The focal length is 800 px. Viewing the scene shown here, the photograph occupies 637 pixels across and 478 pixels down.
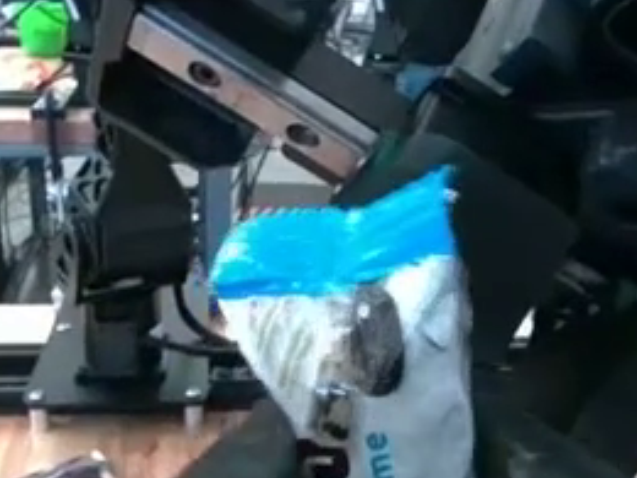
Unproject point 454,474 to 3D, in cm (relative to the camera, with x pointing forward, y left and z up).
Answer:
(8.9, -1.6, -2.7)

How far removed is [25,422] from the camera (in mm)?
554

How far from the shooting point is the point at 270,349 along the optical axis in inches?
3.39

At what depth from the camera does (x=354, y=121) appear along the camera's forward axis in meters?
0.144

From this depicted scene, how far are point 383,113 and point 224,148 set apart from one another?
3.8 cm

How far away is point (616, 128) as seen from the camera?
13.2 cm

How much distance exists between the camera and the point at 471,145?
0.129 meters

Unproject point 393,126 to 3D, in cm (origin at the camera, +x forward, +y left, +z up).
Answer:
(14.5, -1.3, 2.0)

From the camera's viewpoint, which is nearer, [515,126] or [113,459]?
[515,126]

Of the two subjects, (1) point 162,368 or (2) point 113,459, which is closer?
(2) point 113,459

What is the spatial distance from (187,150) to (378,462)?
0.096 meters

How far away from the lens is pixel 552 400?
0.444ft

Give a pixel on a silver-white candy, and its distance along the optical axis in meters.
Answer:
[366,462], 0.086 meters

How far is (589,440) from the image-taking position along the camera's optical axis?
0.128 meters

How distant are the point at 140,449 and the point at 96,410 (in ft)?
0.159

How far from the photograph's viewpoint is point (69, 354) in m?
0.596

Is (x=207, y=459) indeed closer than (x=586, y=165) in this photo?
Yes

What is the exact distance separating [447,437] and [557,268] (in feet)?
0.147
